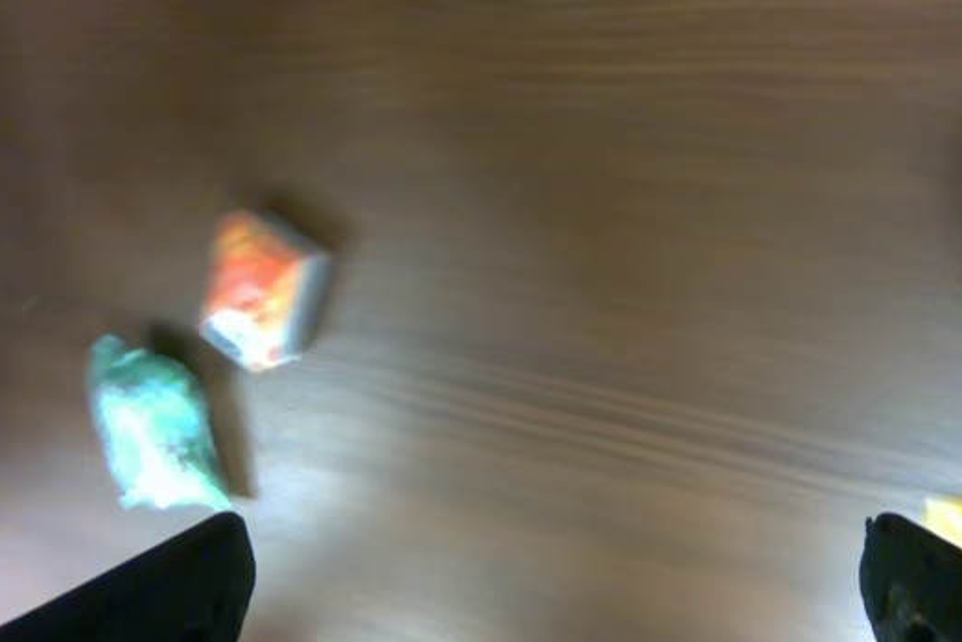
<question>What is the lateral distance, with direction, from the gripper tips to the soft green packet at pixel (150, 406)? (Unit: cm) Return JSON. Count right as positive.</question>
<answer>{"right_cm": -25.2}</answer>
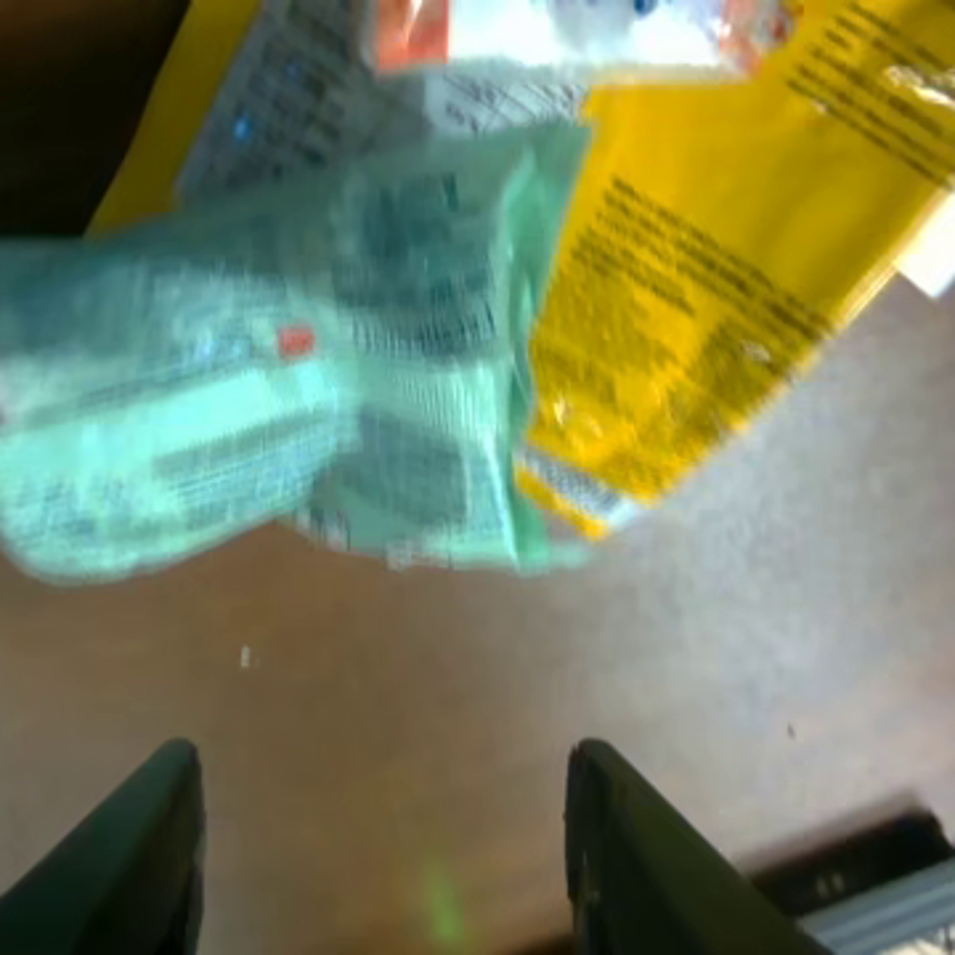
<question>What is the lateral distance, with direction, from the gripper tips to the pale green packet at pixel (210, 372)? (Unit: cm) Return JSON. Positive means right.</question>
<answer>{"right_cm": -2.3}</answer>
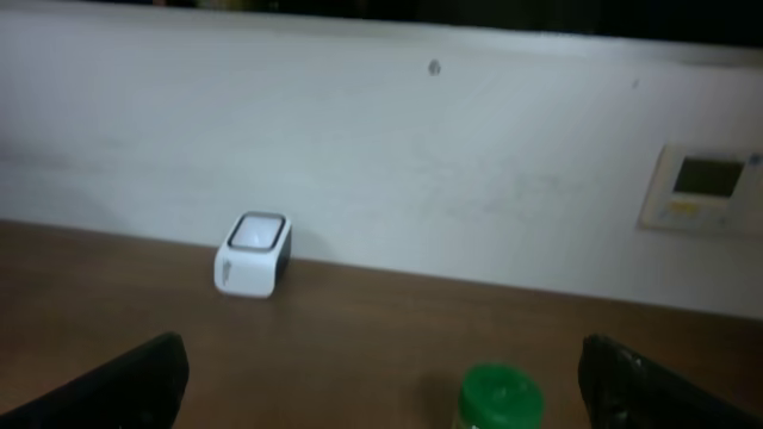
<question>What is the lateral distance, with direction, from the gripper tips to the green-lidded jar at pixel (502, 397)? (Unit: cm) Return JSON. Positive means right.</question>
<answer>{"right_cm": 9.9}</answer>
